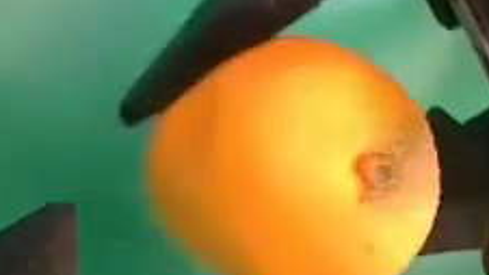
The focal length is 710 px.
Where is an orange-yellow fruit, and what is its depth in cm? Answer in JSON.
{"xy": [291, 148], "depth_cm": 11.8}
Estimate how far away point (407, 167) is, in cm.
12.5
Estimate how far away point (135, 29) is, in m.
0.225
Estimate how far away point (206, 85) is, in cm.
12.7
